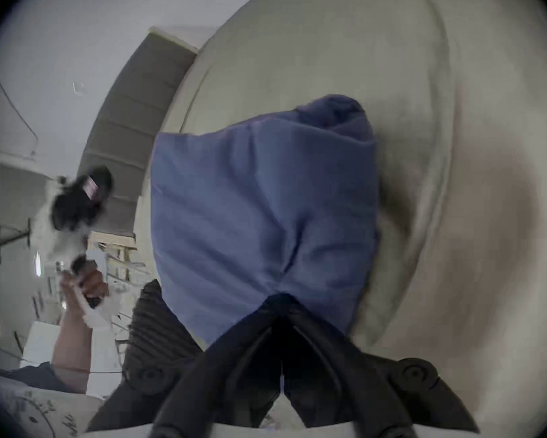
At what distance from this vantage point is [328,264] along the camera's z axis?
8.2 centimetres

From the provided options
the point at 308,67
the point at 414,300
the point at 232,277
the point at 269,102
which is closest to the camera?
the point at 414,300

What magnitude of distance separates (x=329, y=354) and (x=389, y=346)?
0.042 m

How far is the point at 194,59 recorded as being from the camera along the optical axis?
81.0 cm

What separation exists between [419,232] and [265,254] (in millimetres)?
73

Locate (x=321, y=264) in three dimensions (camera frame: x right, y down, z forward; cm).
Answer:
(2.2, 2.1, 8.3)

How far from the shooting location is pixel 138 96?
0.656 metres

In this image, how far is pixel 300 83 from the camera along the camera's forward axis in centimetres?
13.5

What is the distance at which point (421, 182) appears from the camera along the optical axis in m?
0.071

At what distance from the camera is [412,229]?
73 millimetres

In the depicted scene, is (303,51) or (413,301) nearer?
(413,301)

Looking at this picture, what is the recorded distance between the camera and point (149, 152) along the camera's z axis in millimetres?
763

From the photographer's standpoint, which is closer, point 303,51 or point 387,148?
point 387,148

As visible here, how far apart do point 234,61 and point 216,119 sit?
0.469 feet

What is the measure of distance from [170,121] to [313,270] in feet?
2.342

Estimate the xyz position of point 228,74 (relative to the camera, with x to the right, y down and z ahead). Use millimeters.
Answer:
(-80, -247, 259)

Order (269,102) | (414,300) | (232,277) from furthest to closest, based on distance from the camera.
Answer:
1. (269,102)
2. (232,277)
3. (414,300)

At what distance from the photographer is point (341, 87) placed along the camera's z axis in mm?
106

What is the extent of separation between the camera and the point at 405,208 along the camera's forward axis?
7.6cm

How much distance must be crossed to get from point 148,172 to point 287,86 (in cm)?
86.9

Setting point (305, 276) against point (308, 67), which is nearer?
point (305, 276)

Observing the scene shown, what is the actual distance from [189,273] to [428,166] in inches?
5.83

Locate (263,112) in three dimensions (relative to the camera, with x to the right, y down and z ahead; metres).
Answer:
(-0.010, -0.099, 0.160)
